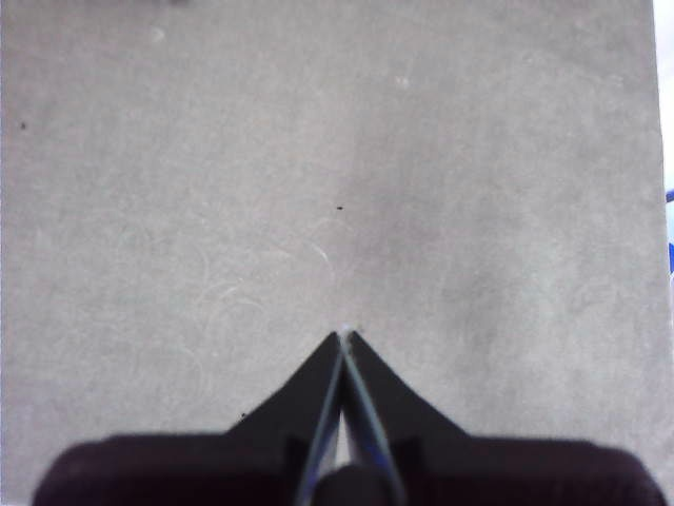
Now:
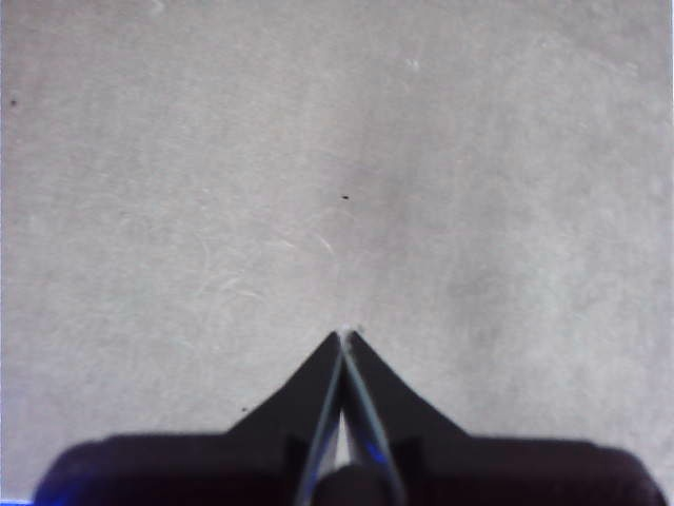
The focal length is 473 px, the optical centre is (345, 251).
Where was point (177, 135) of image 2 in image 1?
[177, 152]
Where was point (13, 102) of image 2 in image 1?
[23, 125]
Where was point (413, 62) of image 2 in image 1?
[402, 80]
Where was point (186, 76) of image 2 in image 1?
[186, 97]
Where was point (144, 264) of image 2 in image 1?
[146, 274]
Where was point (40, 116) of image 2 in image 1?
[48, 137]
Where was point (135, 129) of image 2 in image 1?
[137, 147]
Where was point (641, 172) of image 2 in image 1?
[631, 179]
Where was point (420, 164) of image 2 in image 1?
[412, 176]
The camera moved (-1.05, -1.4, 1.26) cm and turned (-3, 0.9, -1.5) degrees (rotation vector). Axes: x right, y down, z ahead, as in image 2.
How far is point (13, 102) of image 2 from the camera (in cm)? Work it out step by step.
In image 1: (23, 125)
Lens distortion: small
Corrected for the turn = (23, 125) rotated by (3, -0.9, 1.5) degrees = (11, 88)
Parallax in y = 88 - 102 = -14 px
Pixels from centre = 88 - 251 = -163 px
Depth = (focal length * move down - pixels from centre * move ahead) / parallax = (473 * (-1.4) - (-163) * 1.26) / (-14) = (-662.2 - (-205.38)) / (-14) = -456.82 / (-14) = 32.6 cm
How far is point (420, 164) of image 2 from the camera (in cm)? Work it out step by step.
In image 1: (412, 176)
Lens distortion: small
Corrected for the turn = (412, 176) rotated by (3, -0.9, 1.5) degrees = (407, 152)
Parallax in x = 407 - 420 = -13 px
Pixels from centre = 407 - 345 = 62 px
Depth = (focal length * move right - pixels from centre * move ahead) / parallax = (473 * (-1.05) - 62 * 1.26) / (-13) = (-496.65 - 78.12) / (-13) = -574.77 / (-13) = 44.2 cm
